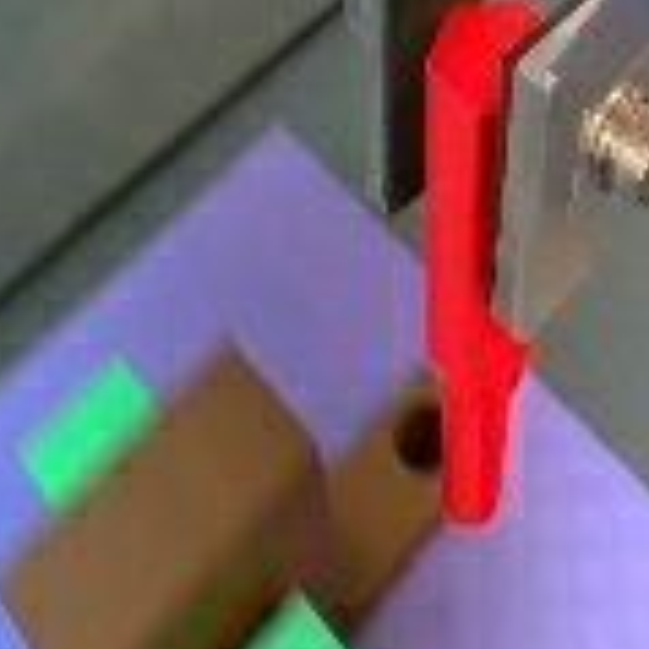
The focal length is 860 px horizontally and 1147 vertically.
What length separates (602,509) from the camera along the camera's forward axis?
0.803 feet

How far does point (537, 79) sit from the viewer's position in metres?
0.110

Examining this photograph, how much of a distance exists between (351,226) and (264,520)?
0.146m

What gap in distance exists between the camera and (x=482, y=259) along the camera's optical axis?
0.479 ft

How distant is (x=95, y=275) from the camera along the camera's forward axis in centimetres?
38.1

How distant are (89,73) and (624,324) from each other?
24.1 cm

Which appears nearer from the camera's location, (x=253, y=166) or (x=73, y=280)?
(x=253, y=166)

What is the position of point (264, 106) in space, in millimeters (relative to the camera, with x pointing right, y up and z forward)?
(-27, 77, 418)

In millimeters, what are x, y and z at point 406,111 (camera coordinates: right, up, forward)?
(14, 27, 146)

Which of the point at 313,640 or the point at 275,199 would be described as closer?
the point at 313,640

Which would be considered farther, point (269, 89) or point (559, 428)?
point (269, 89)

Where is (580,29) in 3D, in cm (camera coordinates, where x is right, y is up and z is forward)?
(3.3, 2.9, 10.9)

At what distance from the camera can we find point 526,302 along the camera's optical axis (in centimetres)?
13.1

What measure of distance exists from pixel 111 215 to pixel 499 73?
0.290 metres

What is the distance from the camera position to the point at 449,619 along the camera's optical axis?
23.6 centimetres

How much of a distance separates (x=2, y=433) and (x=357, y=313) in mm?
117

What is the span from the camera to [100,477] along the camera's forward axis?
17.6 cm

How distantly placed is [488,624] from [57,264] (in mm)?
236

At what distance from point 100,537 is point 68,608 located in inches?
0.46

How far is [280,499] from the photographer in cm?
17.3

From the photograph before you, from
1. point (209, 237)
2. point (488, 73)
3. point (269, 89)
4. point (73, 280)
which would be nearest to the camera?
point (488, 73)

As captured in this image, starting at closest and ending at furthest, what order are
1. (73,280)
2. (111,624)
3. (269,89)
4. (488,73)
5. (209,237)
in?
(488,73) < (111,624) < (209,237) < (73,280) < (269,89)

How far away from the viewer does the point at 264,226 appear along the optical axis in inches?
12.18
